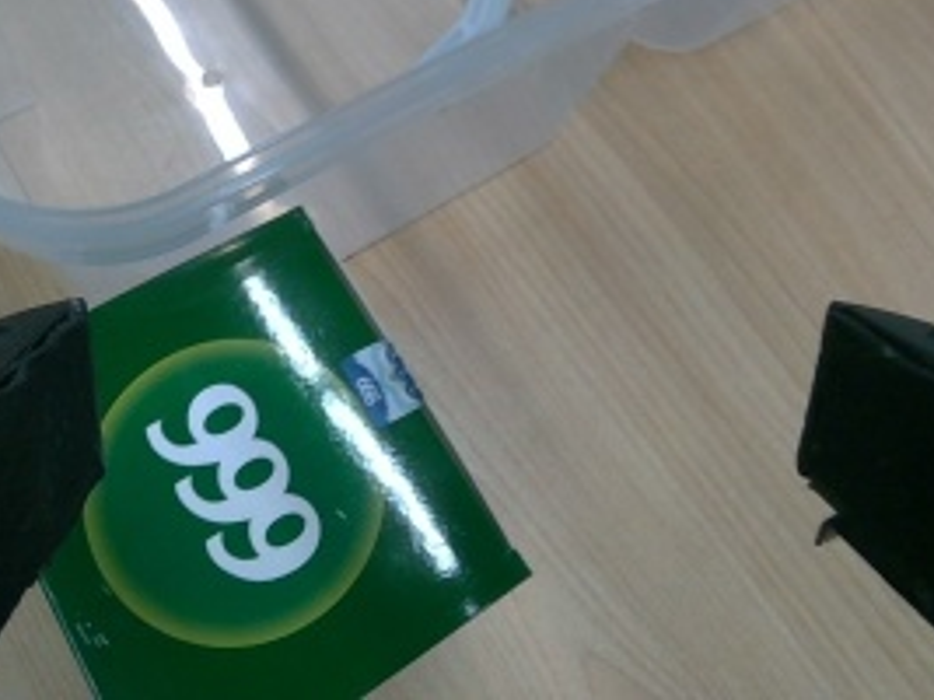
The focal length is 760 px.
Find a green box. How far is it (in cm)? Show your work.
Location: (285, 551)
Edges: (54, 608), (415, 388)
Apparent size = sqrt((415 - 54)^2 + (608 - 388)^2) = 423 px
Actual size: about 7.4 cm
Distance from the camera = focal length * actual size / apparent size = 760 * 7.4 / 423 = 13.3 cm
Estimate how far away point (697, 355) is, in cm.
24.4
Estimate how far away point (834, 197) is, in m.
0.270
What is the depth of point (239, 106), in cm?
25.2
